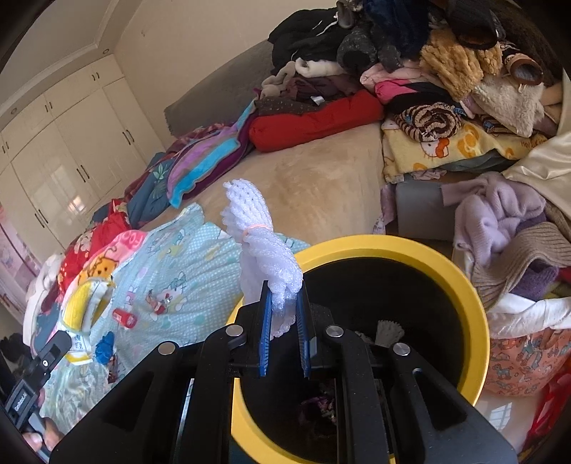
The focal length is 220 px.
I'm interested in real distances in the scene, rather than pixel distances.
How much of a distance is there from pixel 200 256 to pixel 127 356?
0.258 meters

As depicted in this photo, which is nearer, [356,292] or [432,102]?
[356,292]

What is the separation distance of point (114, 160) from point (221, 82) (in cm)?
185.2

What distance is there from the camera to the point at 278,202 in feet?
1.543

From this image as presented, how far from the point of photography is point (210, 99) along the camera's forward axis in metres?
1.512

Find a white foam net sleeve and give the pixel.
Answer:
[262,250]

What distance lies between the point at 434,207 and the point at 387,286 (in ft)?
1.610

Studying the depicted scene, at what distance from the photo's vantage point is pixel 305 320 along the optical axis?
8.5 cm

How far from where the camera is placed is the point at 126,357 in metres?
0.282

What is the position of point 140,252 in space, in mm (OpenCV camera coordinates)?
(-448, 55, 576)

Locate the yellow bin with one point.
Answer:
(478, 314)

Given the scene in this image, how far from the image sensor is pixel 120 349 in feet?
0.994

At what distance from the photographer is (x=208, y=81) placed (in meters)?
1.421

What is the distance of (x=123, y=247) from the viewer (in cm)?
61.3

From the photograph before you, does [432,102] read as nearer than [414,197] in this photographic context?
Yes

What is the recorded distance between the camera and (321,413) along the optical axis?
0.276 metres

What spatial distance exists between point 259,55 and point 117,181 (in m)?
2.314

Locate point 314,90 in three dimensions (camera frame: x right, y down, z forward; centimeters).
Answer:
(12.0, -56.5, 71.6)

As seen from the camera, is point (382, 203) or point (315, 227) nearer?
point (315, 227)
